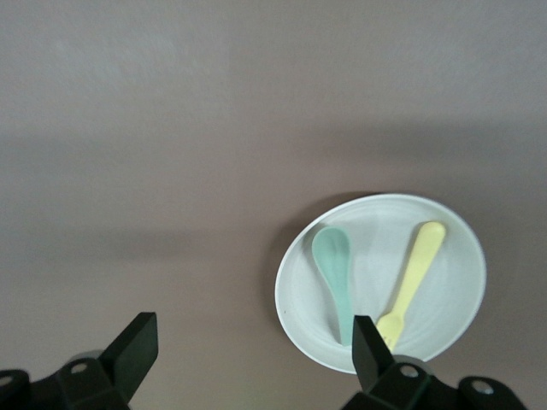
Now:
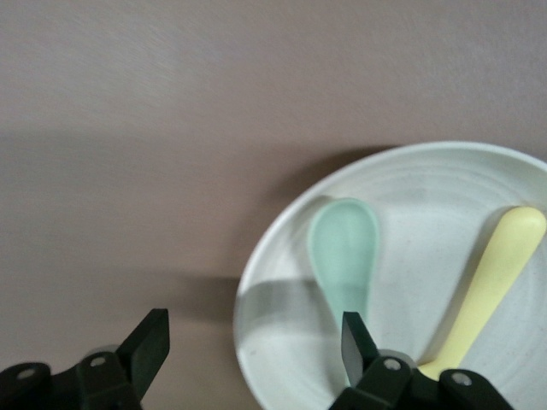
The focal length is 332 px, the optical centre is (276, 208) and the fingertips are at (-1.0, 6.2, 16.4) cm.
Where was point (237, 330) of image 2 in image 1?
[276, 303]
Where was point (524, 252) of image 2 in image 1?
[434, 247]
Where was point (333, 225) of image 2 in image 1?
[326, 241]
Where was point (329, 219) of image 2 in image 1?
[323, 237]
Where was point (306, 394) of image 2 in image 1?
[316, 335]
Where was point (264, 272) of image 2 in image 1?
[288, 266]
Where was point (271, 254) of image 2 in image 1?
[292, 256]
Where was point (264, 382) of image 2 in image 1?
[292, 328]
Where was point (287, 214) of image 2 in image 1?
[300, 235]
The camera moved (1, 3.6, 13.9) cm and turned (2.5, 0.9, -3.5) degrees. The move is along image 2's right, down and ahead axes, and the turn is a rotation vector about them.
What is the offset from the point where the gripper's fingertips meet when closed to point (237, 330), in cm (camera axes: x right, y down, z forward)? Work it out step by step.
Match in image 1: (276, 303)
Lens distortion: small
Corrected for the turn = (276, 303) rotated by (-2.5, -0.9, 3.5) degrees = (264, 319)
Shift in x = 264 - 237 = 27 px
Pixels from centre = 264 - 276 = -12 px
Depth = (focal length · move right - pixels from centre · move ahead) / shift = (332 · 1 - (-12) · 13.9) / 27 = (332 - (-166.8)) / 27 = 498.8 / 27 = 18.5 cm
Right of the camera = (x - centre x) · depth / focal length = (237 - 276) · 18.5 / 332 = -2.2 cm
Down from the camera = (y - centre y) · depth / focal length = (330 - 208) · 18.5 / 332 = 6.8 cm
From the fingertips = (right, down, depth) - fingertips = (-2.2, 6.8, 18.5) - (-1.0, 6.2, 16.4) = (-1.2, 0.6, 2.1) cm
Between the fingers? no
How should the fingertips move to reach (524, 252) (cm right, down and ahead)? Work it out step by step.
Match in image 1: (434, 247)
Lens distortion: small
Corrected for the turn = (434, 247) rotated by (-2.5, -0.9, 3.5) degrees = (426, 271)
Shift in x = 426 - 524 = -98 px
Pixels from centre = 426 - 276 = 150 px
Depth = (focal length · move right - pixels from centre · move ahead) / shift = (332 · 1 - 150 · 13.9) / (-98) = (332 - 2085) / (-98) = -1753 / (-98) = 17.9 cm
Right of the camera = (x - centre x) · depth / focal length = (524 - 276) · 17.9 / 332 = 13.4 cm
Down from the camera = (y - centre y) · depth / focal length = (252 - 208) · 17.9 / 332 = 2.4 cm
From the fingertips = (right, down, depth) - fingertips = (13.4, 2.4, 17.9) - (-1.0, 6.2, 16.4) = (14.4, -3.8, 1.5) cm
Between the fingers? no
